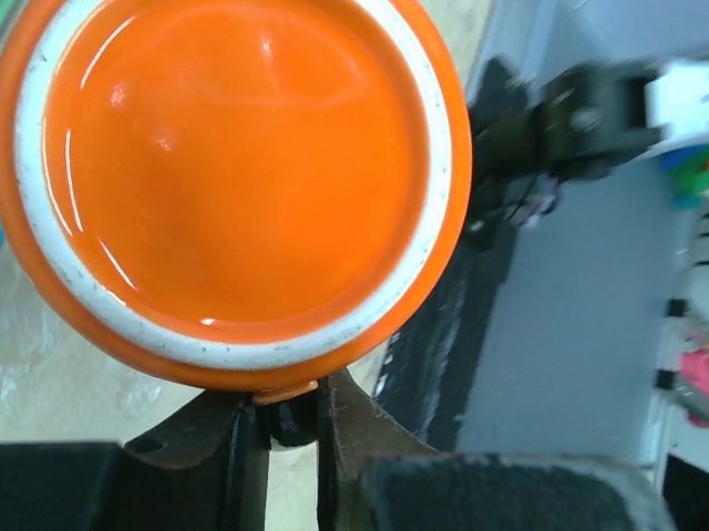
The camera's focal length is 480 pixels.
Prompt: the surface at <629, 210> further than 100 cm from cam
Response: no

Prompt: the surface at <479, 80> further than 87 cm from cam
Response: no

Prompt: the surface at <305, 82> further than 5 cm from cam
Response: yes

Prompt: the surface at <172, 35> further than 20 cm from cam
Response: no

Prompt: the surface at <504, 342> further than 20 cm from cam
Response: yes

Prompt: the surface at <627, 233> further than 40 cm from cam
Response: yes

